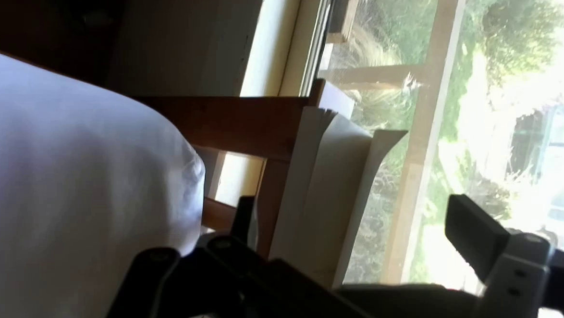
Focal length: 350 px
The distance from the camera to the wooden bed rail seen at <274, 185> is 39.3cm.
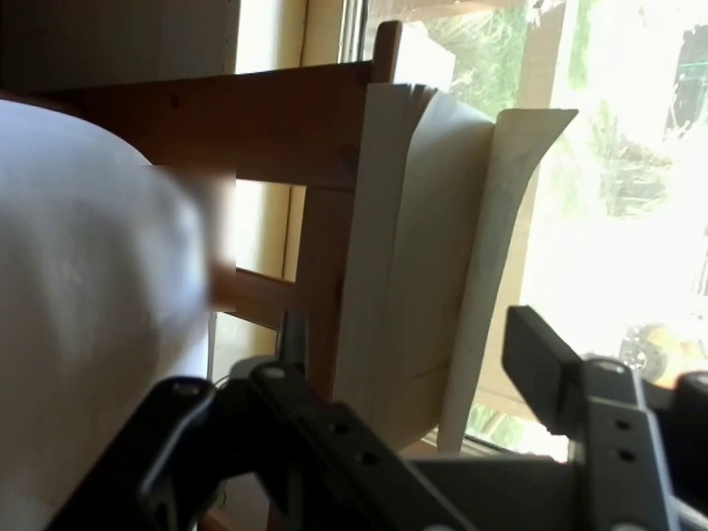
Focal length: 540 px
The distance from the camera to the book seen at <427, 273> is 30.6cm.
